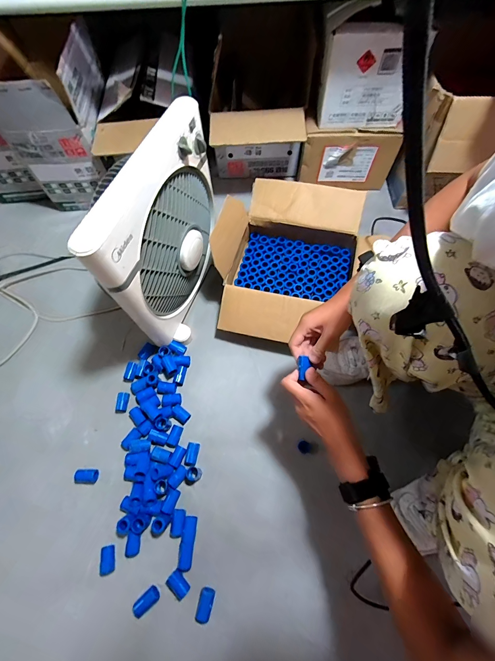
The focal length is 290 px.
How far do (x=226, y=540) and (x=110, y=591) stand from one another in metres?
0.215

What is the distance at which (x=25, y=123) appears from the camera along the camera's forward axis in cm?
65.1

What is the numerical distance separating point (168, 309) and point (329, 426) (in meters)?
0.388

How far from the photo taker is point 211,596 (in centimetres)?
48.8

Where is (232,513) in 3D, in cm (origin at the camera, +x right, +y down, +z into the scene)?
(-2.9, 34.8, 54.7)

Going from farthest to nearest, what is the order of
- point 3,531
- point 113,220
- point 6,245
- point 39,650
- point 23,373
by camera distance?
point 6,245, point 23,373, point 3,531, point 39,650, point 113,220

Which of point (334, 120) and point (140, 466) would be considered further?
point (334, 120)

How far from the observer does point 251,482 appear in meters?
0.563

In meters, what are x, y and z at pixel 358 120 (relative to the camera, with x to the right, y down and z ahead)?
(0.274, -0.519, 0.710)

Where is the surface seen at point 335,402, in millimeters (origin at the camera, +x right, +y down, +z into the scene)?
(125, 102, 405)

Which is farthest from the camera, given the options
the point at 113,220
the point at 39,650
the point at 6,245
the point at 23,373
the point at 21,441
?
the point at 6,245

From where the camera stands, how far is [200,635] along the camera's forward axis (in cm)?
48.2

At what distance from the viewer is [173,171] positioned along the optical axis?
0.467m

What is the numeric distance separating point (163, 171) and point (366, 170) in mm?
634

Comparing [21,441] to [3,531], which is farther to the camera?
[21,441]

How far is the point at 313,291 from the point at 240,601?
62.2 centimetres

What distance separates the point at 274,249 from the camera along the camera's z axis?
74.4 cm

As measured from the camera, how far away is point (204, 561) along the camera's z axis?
51.7 centimetres

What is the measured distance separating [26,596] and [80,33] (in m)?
1.214

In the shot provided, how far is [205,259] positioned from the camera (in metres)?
0.673

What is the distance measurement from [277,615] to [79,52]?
49.61 inches

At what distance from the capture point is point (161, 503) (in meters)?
0.541

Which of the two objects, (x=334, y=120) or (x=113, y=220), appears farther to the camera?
(x=334, y=120)
